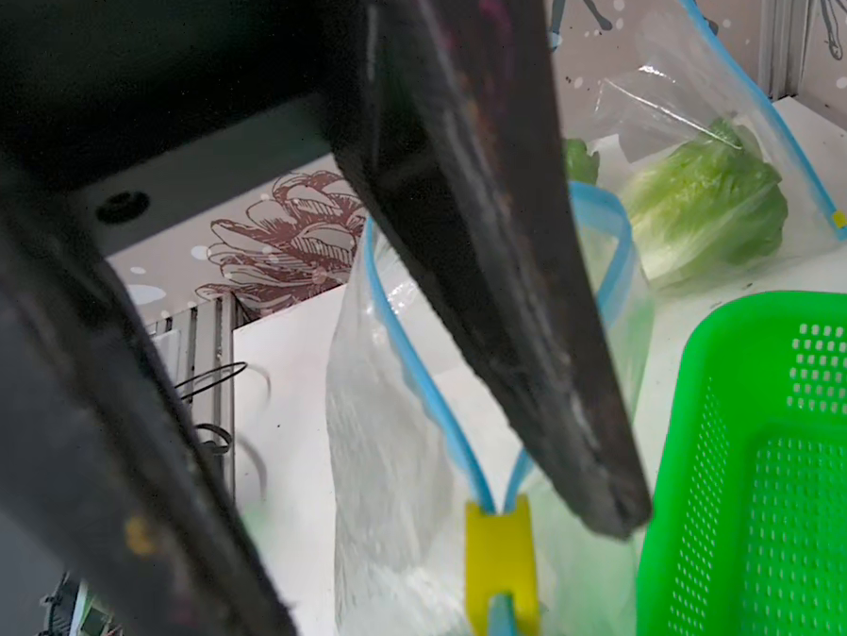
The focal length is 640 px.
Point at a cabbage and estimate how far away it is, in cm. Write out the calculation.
Location: (704, 205)
Edge pixels: (686, 142), (724, 263)
Apparent size = √((724 − 686)² + (263 − 142)²) = 127 px
Physical size ≈ 10.4 cm
Distance from the camera = focal length × physical size / apparent size = 640 × 10.4 / 127 = 52.4 cm
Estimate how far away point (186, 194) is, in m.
0.103
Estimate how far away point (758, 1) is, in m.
0.763
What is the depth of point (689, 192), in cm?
52.9
